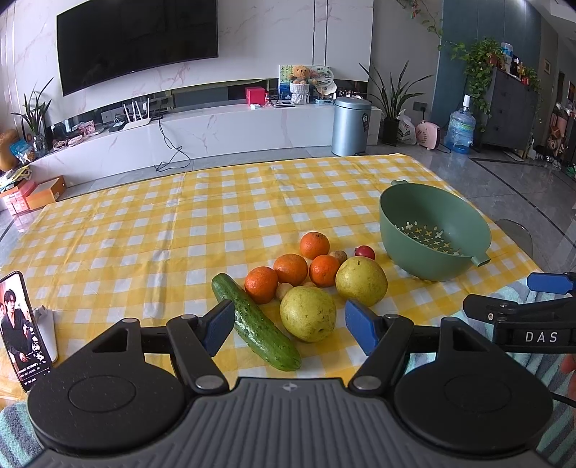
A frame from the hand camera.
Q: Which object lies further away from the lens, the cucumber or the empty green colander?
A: The empty green colander
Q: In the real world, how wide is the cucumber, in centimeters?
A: Roughly 3.7 cm
